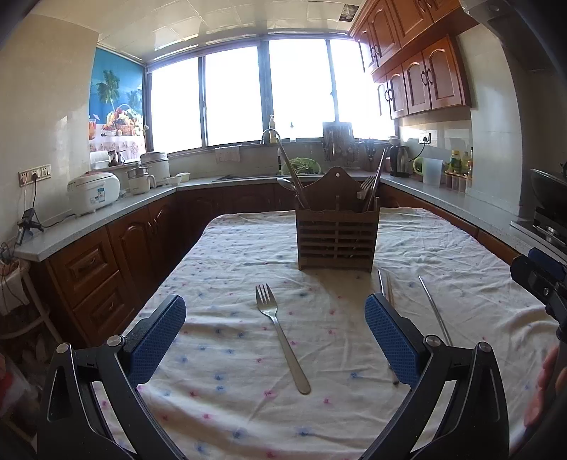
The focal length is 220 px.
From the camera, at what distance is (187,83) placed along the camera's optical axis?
5.927 ft

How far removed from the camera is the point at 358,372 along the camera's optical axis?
187 mm

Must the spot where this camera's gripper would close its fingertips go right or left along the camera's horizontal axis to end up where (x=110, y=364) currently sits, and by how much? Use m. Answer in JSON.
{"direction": "left", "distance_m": 0.054}

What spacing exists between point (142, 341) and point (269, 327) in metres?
0.225

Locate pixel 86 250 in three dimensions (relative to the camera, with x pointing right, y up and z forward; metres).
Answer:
(-0.777, -0.075, 0.667)

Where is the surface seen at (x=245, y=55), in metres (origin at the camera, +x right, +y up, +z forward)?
(-0.284, 1.817, 1.693)

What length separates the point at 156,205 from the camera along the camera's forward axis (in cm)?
122.5

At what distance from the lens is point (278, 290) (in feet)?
1.139

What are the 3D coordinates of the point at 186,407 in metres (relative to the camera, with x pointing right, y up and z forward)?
(-0.086, -0.174, 0.153)

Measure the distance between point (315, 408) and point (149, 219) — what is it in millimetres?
1280

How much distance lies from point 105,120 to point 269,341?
2086 millimetres

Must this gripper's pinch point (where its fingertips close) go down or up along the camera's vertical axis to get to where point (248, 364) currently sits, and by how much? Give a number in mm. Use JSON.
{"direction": "down", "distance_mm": 114}

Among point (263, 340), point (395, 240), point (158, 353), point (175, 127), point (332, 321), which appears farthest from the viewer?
point (175, 127)

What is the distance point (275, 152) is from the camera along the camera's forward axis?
71.72 inches

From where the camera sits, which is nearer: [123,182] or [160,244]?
[160,244]

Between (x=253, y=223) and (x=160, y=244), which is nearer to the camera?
(x=253, y=223)

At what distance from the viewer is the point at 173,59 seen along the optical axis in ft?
5.418

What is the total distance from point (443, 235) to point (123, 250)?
1311 millimetres

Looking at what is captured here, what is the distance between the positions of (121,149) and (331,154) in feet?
6.171

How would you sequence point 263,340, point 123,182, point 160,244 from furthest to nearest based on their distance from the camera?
point 123,182 → point 160,244 → point 263,340

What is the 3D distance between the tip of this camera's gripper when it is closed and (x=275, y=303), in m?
0.201

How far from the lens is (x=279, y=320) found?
28.2cm

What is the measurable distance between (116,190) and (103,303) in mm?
715

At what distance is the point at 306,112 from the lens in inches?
73.13

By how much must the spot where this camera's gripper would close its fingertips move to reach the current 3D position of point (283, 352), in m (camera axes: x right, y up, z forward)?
(0.013, -0.105, 0.096)

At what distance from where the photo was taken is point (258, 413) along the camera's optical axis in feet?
0.500

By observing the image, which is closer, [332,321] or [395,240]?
[332,321]
